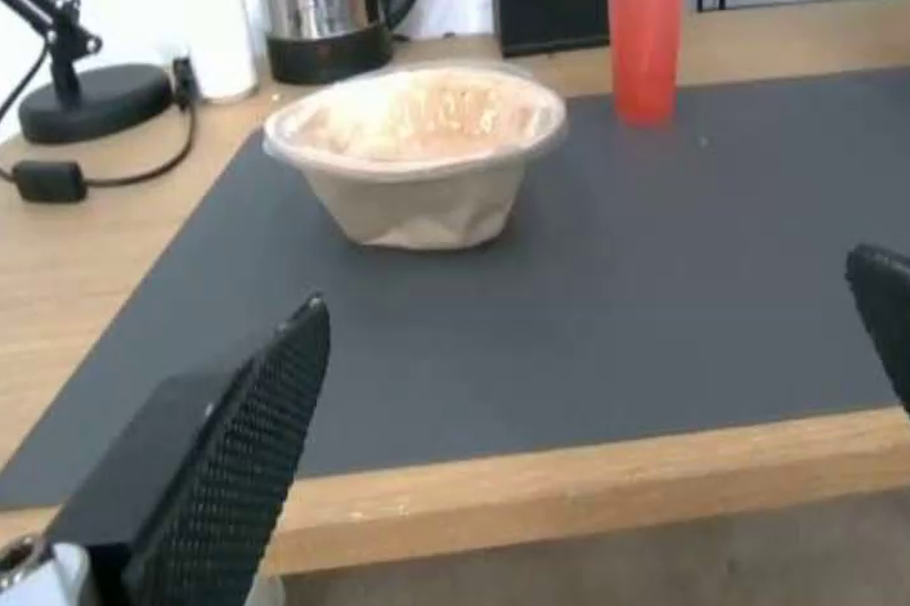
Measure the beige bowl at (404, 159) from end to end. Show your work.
True size: about 15.5 cm
Edges: (300, 170), (552, 145)
Size in pixels = sqrt((552 - 300)^2 + (170 - 145)^2) = 253 px
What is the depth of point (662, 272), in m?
0.403
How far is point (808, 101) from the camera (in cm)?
61.3
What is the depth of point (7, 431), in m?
0.333
